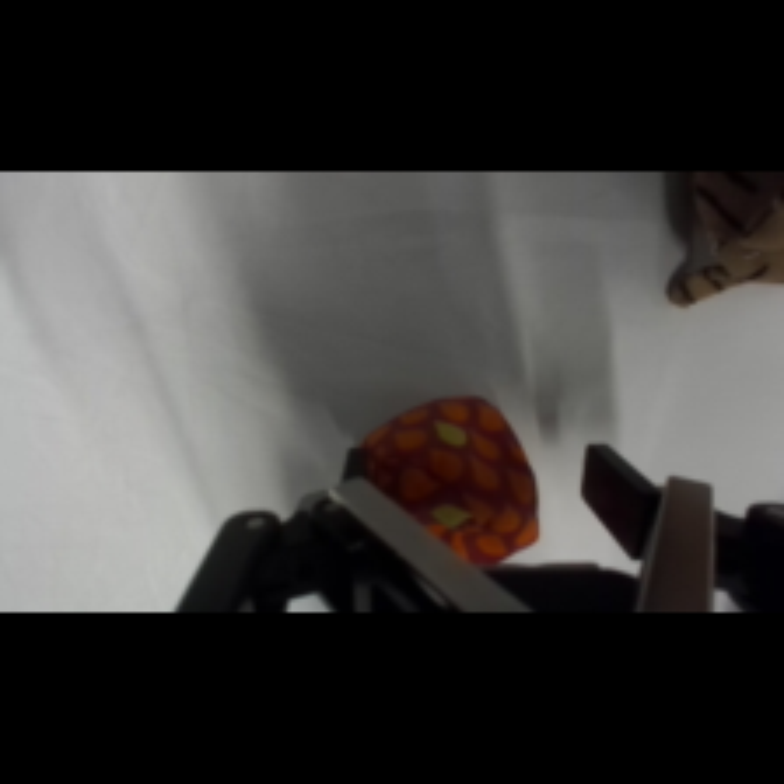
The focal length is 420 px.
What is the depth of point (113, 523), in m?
0.19
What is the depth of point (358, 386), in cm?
17.5
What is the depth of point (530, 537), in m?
0.14
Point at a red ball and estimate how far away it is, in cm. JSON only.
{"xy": [453, 477], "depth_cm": 13.3}
